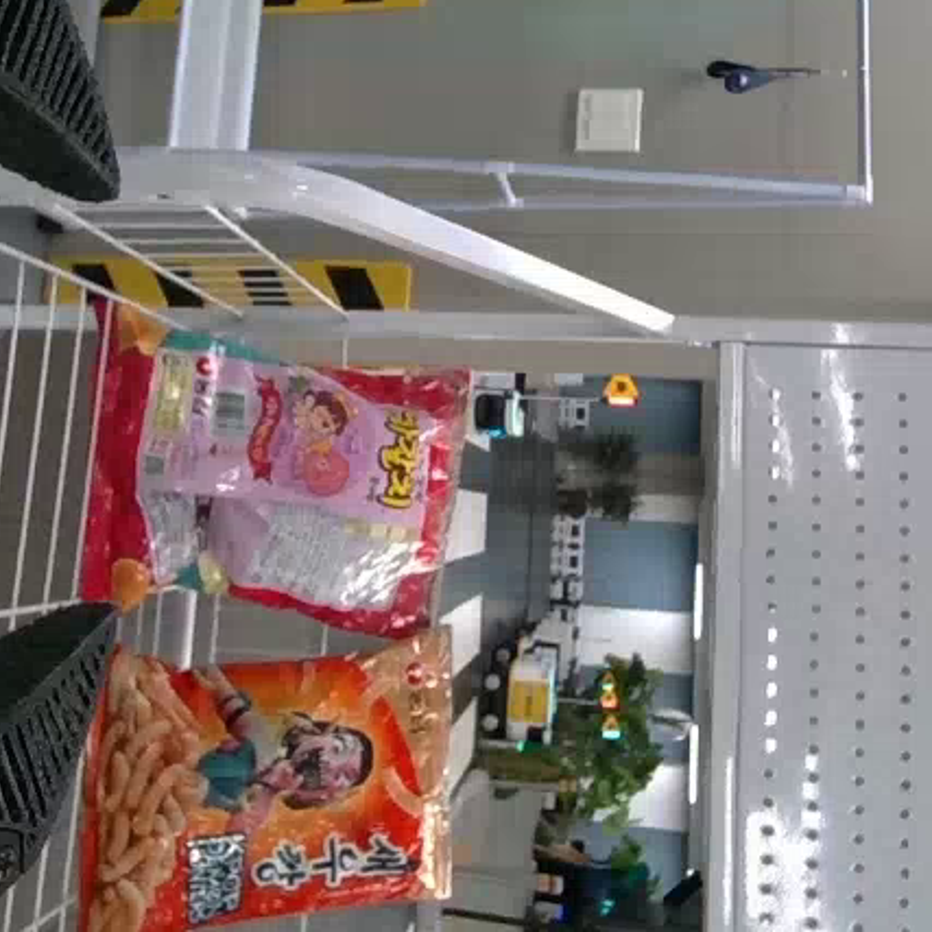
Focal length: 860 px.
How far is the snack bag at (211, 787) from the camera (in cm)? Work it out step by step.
Actual span ≈ 20.4 cm
Endpoints: (85, 795), (442, 774)
Apparent span = √((442 − 85)² + (795 − 774)²) = 358 px
Distance = focal length × actual span ÷ apparent span = 860 × 20.4 ÷ 358 = 49.0 cm
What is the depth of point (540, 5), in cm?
167.5
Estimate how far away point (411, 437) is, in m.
0.527
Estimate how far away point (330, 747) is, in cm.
48.9
